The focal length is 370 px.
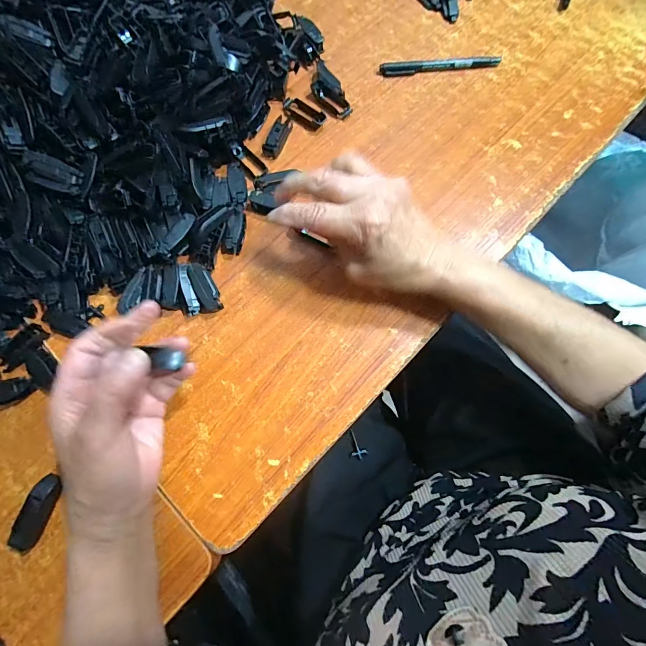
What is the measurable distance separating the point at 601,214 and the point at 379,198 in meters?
0.55

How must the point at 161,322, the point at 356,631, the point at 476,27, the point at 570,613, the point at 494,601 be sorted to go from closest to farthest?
the point at 570,613 < the point at 494,601 < the point at 356,631 < the point at 161,322 < the point at 476,27

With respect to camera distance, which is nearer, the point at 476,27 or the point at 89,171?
the point at 89,171

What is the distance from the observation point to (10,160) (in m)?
0.34

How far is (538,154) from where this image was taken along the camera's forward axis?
0.39 m

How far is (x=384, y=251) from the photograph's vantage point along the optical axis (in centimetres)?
27.8

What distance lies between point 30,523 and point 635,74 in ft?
2.47

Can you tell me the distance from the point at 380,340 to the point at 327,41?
37.8cm

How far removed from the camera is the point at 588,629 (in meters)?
0.17

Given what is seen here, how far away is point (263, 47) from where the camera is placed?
1.295ft

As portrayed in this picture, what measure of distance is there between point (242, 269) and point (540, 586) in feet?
1.07

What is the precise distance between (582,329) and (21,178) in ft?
1.67

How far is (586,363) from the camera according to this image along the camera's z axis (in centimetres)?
28.9

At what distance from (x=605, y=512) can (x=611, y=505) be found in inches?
0.40

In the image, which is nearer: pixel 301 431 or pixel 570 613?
pixel 570 613

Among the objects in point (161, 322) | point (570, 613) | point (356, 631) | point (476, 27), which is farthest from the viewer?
point (476, 27)

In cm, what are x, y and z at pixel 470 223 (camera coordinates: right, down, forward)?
(15.1, -10.2, 37.3)

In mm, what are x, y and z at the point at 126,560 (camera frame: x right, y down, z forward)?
(-135, 163, 250)

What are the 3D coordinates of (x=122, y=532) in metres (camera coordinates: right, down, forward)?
(-0.137, 0.144, 0.250)

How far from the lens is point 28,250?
33.5 centimetres

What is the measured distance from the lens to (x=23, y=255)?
336 mm

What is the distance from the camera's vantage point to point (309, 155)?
1.327 feet

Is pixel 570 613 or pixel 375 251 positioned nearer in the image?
pixel 570 613
